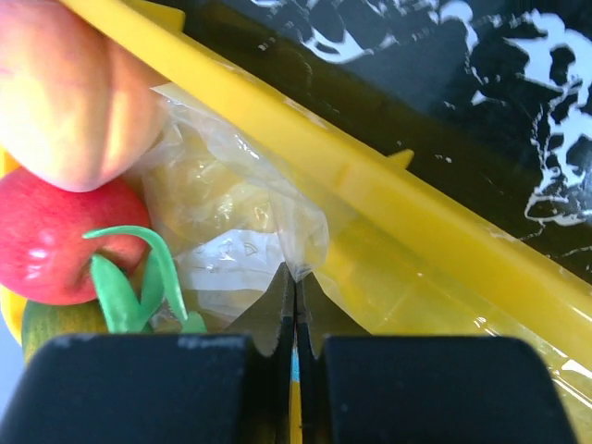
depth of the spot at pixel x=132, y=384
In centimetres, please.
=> Close to 3.1 centimetres.
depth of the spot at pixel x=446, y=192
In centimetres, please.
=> Close to 13.4 centimetres.
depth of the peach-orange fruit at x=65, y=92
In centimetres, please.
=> Close to 13.1 centimetres.
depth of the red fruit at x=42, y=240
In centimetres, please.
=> Close to 17.2 centimetres.
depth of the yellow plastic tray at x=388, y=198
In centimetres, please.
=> Close to 8.1 centimetres.
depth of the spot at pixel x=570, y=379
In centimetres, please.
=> Close to 12.2 centimetres.
